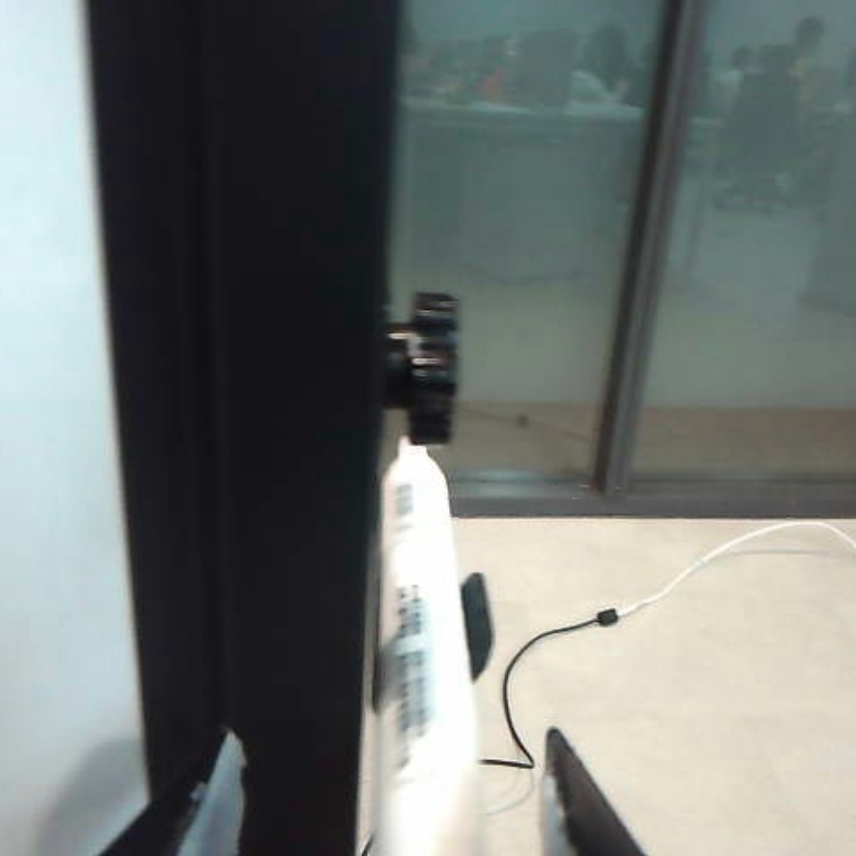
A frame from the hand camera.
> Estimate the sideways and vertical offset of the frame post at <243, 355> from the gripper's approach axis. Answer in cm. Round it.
2 cm left, then 4 cm up
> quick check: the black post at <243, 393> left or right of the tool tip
left
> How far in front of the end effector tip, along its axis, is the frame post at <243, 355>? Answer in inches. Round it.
1 in
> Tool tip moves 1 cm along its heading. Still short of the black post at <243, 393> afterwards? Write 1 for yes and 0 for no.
1
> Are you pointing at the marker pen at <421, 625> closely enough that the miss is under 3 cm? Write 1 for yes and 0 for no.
1
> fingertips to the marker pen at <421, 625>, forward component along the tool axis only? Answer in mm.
33 mm
